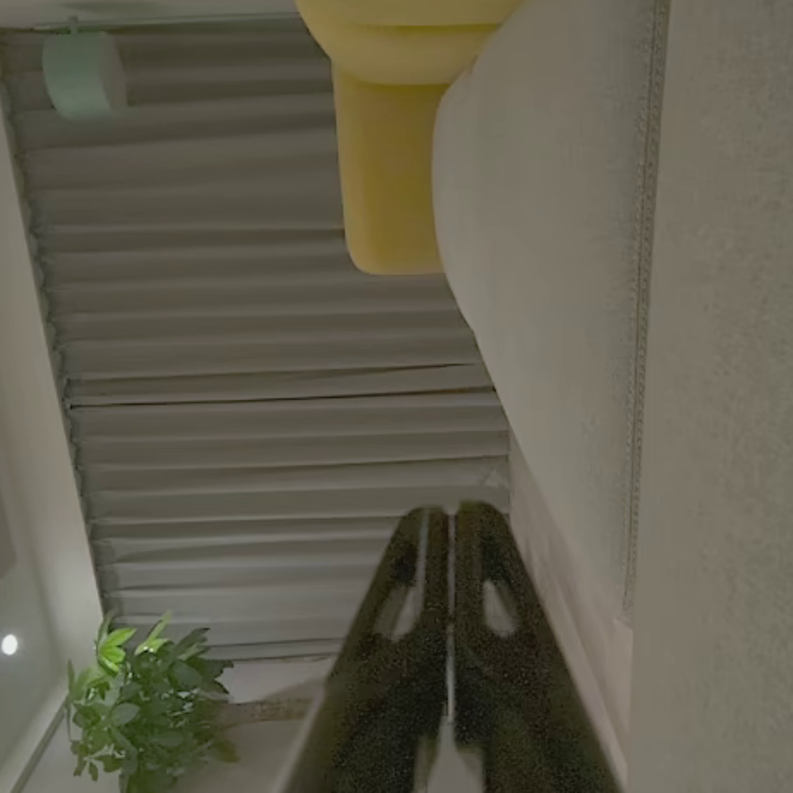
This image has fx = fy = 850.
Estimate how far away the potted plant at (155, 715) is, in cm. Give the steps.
Actual size: about 66.6 cm
Endpoints: (97, 646), (198, 767)
Apparent size = sqrt((198 - 97)^2 + (767 - 646)^2) = 158 px
Distance = focal length * actual size / apparent size = 850 * 66.6 / 158 = 358.3 cm
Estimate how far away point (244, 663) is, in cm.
438.9
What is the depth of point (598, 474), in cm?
66.0
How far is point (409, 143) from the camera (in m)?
2.728
